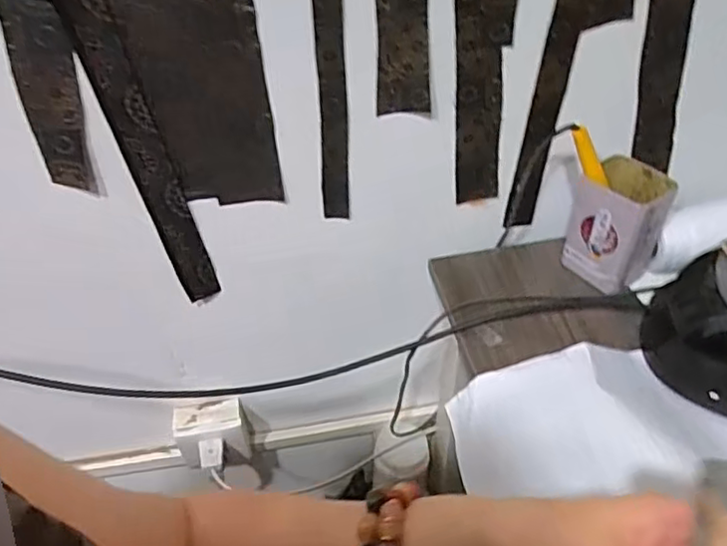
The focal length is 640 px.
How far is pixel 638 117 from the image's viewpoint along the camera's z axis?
2.092ft

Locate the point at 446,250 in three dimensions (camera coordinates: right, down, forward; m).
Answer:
(0.091, -0.025, 0.702)

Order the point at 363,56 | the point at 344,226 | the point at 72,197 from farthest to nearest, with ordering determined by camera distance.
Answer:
the point at 344,226 > the point at 72,197 > the point at 363,56

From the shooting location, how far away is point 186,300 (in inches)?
27.83

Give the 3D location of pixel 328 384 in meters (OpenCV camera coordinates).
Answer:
(-0.048, 0.152, 0.878)

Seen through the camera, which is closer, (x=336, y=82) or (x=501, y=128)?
(x=336, y=82)

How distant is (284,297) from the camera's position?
0.713 m

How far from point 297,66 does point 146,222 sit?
0.220 meters

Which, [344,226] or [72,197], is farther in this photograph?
[344,226]

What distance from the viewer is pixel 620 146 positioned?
65.5 centimetres

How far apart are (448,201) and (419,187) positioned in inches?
1.44

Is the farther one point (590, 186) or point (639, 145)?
point (639, 145)

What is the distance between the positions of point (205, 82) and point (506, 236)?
361 mm

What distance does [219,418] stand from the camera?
0.837 m

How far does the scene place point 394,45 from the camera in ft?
1.835

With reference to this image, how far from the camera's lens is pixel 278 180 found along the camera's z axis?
24.71 inches

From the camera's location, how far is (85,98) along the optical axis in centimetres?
53.9

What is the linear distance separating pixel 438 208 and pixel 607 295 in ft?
0.636

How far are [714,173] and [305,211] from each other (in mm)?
440

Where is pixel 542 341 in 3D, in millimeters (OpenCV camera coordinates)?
(172, 66, 618)

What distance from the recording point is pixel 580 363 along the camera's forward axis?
548 millimetres

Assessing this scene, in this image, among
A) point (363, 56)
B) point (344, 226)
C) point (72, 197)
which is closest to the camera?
point (363, 56)

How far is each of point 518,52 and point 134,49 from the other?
32.7cm
